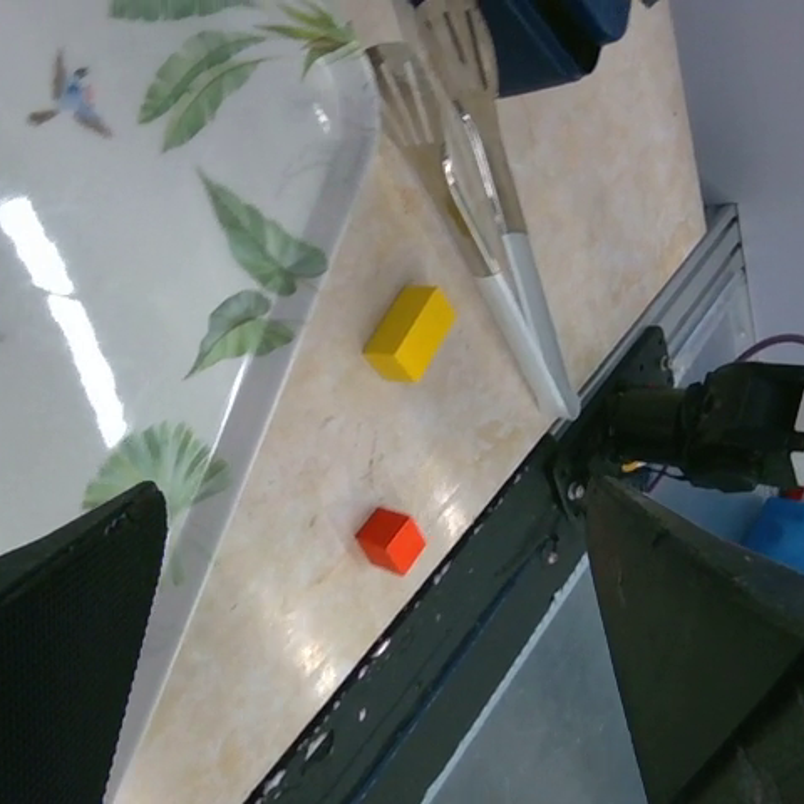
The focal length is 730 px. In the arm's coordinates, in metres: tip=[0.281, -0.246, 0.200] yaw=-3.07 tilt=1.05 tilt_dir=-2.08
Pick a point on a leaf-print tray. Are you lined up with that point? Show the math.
Leaf-print tray: at (5, 200)
Going straight down, the gripper lands at: (56, 432)
Offset right in the picture ≈ -0.017 m
Offset up in the picture ≈ 0.084 m
Picture right, in the arm's axes = (cos(yaw), sin(yaw)) = (cos(-3.07), sin(-3.07)) = (-0.997, -0.072)
Picture up, in the arm's axes = (-sin(yaw), cos(yaw)) = (0.072, -0.997)
Move = offset right × picture right + offset up × picture up = -0.017 × (-0.997, -0.072) + 0.084 × (0.072, -0.997) = (0.023, -0.083) m
New position = tip + move = (0.281, -0.246) + (0.023, -0.083) = (0.304, -0.329) m
Length of the move = √(0.023² + (-0.083)²) = 0.086 m
Lined up (within 0.02 m)? 0.086 ≥ 0.02, so no
